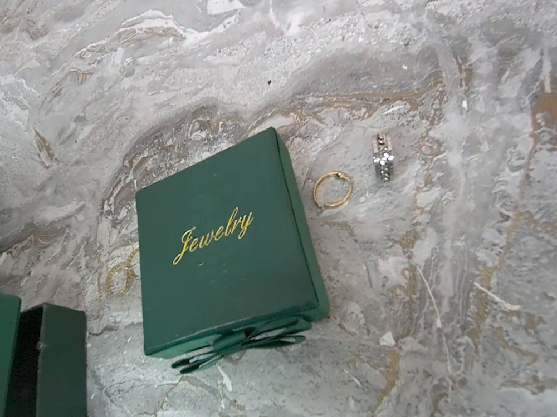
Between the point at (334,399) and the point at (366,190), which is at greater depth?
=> point at (366,190)
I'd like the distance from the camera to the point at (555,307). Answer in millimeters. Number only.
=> 156
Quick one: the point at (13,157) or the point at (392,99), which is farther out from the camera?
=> point at (13,157)
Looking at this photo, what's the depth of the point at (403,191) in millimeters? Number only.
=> 192
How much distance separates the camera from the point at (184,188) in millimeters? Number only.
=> 194
